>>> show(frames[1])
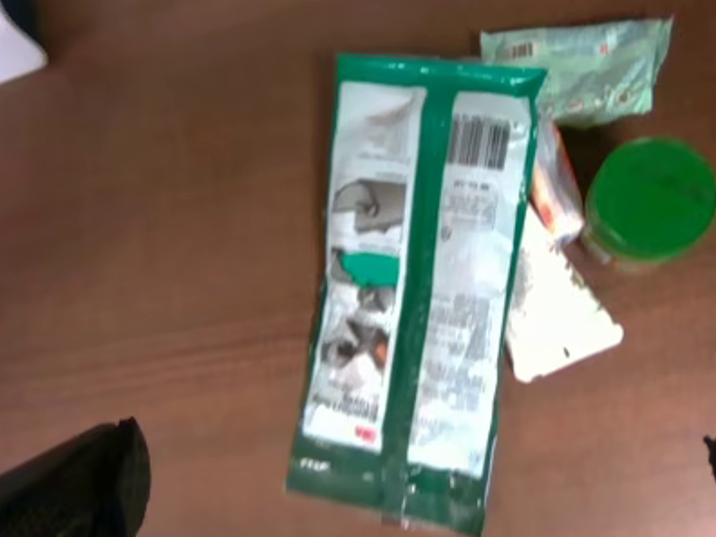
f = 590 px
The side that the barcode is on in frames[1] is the right.
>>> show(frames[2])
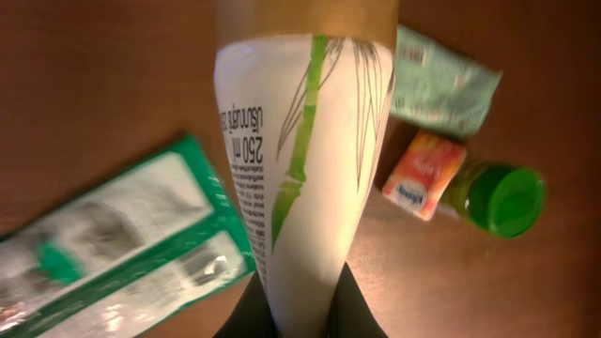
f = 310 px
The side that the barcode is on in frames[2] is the left.
